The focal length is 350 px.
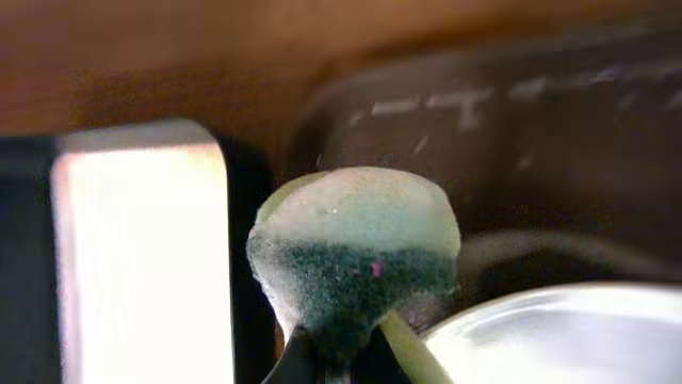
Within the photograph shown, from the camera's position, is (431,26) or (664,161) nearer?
(664,161)

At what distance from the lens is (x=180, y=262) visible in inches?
7.60

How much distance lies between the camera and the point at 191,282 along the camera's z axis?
0.627 ft

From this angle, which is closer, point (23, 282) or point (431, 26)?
point (431, 26)

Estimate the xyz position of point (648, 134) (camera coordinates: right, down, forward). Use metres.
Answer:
(0.098, -0.019, 0.109)

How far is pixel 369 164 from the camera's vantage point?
5.82 inches

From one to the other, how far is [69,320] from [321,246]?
0.853ft

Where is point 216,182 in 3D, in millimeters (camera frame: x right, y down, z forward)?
(-64, -5, 178)

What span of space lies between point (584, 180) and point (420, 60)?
73 millimetres

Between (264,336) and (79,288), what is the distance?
15.4 centimetres

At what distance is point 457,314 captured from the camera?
0.448 ft

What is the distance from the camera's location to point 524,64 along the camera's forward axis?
0.122 m

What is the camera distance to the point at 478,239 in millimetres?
132

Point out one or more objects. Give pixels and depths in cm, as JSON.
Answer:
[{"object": "soft green sponge", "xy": [352, 246], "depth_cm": 7.5}]

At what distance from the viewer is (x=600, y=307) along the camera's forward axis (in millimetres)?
117

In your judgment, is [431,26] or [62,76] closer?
[431,26]

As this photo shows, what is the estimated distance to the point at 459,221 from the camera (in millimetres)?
135

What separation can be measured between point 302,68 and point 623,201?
0.444 feet
